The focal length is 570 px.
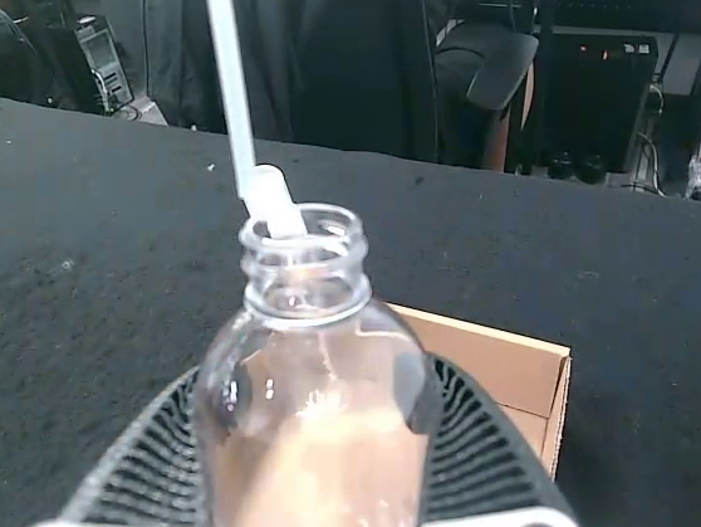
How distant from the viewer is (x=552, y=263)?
0.36 m

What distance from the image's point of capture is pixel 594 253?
0.36m

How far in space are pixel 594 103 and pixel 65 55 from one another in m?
1.57

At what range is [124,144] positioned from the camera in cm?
53.6

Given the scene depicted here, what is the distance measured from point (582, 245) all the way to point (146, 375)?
28.2 cm

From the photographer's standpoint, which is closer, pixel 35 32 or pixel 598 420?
pixel 598 420

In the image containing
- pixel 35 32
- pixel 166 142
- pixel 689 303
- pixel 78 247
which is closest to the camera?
pixel 689 303

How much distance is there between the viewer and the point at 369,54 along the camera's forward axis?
663 millimetres

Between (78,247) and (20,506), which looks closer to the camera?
(20,506)

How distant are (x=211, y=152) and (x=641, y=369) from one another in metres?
0.38

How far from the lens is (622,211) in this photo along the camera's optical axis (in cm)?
39.0

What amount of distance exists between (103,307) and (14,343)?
0.06m

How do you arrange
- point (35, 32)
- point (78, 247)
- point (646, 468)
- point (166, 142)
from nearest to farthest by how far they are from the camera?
1. point (646, 468)
2. point (78, 247)
3. point (166, 142)
4. point (35, 32)

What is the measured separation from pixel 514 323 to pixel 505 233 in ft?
0.26

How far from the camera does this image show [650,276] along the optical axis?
1.132 feet

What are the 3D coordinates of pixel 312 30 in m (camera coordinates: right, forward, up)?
(-0.043, 0.643, 0.262)

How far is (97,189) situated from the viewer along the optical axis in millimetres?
484

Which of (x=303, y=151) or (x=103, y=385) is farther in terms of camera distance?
(x=303, y=151)

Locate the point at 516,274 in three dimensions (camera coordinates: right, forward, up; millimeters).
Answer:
(104, 357, -7)

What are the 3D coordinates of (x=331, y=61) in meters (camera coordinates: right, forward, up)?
(-0.023, 0.668, 0.237)

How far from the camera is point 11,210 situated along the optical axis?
1.556 feet

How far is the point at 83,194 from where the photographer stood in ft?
1.58

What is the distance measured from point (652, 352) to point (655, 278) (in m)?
0.06
